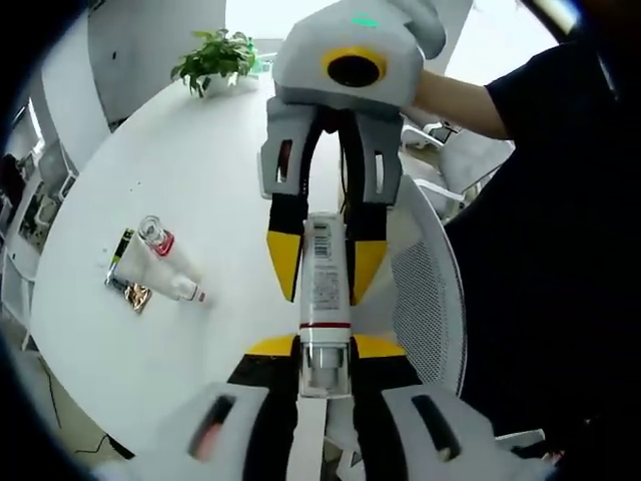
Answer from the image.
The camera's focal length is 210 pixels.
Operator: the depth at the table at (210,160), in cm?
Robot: around 50.2 centimetres
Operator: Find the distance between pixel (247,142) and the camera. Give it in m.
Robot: around 0.557 metres
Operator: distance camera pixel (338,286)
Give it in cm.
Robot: around 12.1 centimetres
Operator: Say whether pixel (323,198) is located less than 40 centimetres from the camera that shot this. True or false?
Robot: false
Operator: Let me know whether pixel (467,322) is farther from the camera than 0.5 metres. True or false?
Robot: false
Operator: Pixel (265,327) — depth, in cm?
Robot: around 33.4 centimetres
